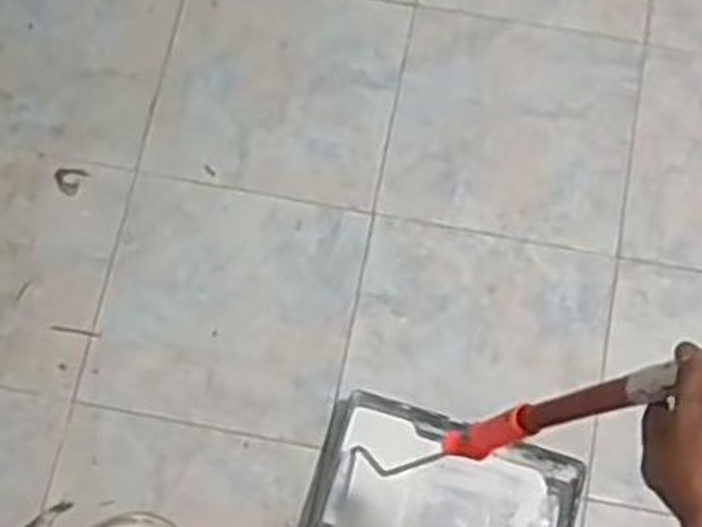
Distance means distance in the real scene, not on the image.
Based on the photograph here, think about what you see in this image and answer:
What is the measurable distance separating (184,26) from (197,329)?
526 mm

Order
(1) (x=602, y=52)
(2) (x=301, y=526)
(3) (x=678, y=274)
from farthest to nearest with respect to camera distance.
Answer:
(1) (x=602, y=52) → (3) (x=678, y=274) → (2) (x=301, y=526)

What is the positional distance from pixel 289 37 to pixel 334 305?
1.561ft

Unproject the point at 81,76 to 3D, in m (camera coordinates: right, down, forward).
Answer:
(-0.440, -0.301, 1.670)

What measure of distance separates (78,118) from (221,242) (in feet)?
1.053

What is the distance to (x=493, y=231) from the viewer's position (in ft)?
5.161

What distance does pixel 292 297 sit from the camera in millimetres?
1522

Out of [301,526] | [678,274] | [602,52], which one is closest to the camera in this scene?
[301,526]

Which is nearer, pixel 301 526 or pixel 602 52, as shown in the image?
pixel 301 526

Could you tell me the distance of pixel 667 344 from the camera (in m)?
1.499

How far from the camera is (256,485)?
55.63 inches

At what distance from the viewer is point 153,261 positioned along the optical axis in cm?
156.3

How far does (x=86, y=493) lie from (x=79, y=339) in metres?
0.237

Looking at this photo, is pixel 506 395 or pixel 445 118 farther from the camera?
pixel 445 118

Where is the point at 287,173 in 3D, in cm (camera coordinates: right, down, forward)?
(-10.1, -14.1, 161.4)

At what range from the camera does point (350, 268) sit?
5.075 feet

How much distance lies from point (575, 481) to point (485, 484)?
0.128 meters

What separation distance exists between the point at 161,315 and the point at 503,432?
0.783 meters

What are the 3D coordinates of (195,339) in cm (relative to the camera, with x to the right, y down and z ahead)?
(-23.6, 11.6, 150.7)

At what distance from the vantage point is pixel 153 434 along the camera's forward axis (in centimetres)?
144.1

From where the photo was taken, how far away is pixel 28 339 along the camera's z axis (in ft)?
4.926

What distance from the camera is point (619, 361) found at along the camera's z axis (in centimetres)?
150.2
